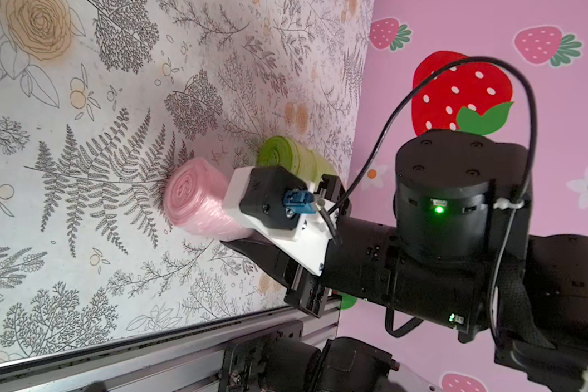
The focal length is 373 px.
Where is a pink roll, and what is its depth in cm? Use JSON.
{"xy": [194, 201], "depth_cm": 28.2}
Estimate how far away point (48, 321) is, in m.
0.232
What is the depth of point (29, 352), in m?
0.224
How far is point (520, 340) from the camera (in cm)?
21.8
